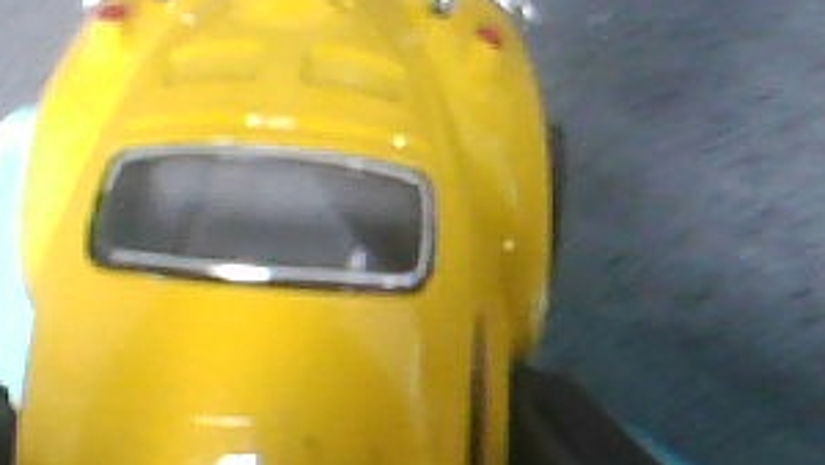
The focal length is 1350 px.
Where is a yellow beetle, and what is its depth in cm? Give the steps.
Pixel: (290, 213)
Edge pixels: (25, 388), (506, 414)
Apparent size = √((506 − 25)² + (414 − 388)²) = 482 px
Real size ≈ 3.5 cm
Depth = focal length × real size / apparent size = 1350 × 3.5 / 482 = 9.8 cm
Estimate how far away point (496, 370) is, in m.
0.099
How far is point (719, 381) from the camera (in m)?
0.317
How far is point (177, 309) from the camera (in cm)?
9.3
